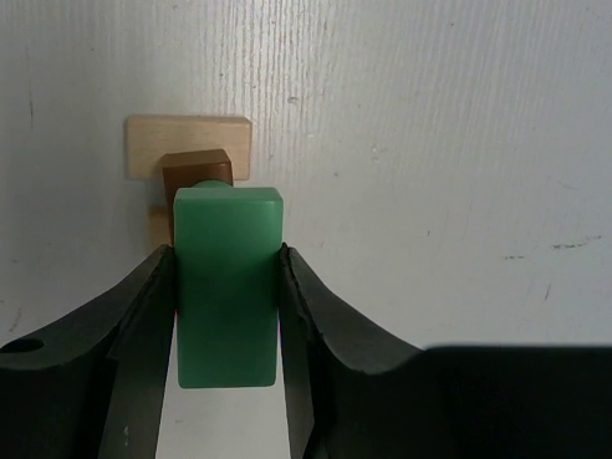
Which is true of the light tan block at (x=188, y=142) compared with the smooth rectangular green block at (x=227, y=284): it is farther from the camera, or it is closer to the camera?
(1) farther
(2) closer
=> 1
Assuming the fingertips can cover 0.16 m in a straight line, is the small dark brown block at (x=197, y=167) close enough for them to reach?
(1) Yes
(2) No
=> 1
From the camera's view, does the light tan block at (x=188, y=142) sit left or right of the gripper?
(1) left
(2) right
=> 1
